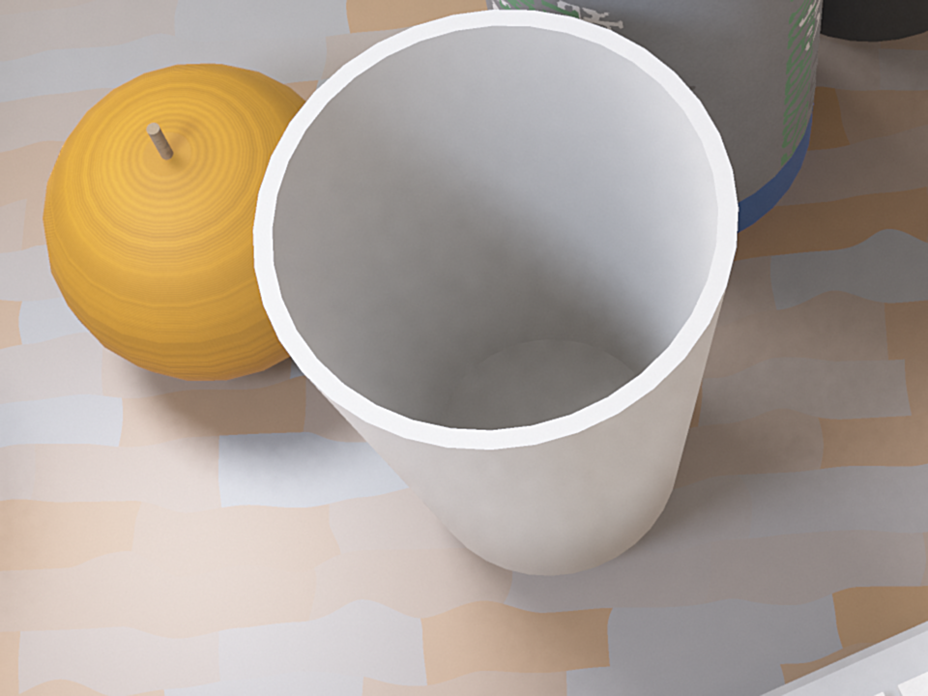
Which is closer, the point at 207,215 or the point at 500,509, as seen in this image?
the point at 500,509

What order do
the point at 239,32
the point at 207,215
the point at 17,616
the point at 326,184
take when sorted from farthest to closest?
the point at 239,32, the point at 17,616, the point at 207,215, the point at 326,184

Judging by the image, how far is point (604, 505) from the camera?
0.347 meters

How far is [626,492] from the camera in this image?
347 mm

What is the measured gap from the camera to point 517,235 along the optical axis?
377mm

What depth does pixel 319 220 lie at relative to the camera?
331 mm

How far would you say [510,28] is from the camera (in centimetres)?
32.0

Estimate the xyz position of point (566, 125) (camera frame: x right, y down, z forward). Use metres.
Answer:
(0.018, -0.039, 0.341)

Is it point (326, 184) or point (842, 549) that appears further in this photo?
point (842, 549)

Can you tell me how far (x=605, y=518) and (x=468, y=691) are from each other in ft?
0.184

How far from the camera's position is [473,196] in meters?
0.363

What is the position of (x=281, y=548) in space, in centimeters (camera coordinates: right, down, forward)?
(-3.8, 4.2, 40.7)

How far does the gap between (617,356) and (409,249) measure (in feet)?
0.210

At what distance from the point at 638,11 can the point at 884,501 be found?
0.399ft

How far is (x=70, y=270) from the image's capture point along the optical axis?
385 mm

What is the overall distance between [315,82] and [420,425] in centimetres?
17.2

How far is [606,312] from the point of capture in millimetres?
395

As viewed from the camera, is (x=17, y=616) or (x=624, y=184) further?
(x=17, y=616)

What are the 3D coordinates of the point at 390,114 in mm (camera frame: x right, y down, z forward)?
(-13, -40, 332)

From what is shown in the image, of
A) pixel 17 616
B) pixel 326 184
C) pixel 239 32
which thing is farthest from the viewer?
pixel 239 32

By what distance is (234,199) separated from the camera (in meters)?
0.374

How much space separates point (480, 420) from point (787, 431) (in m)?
0.063

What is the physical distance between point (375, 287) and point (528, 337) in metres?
0.061
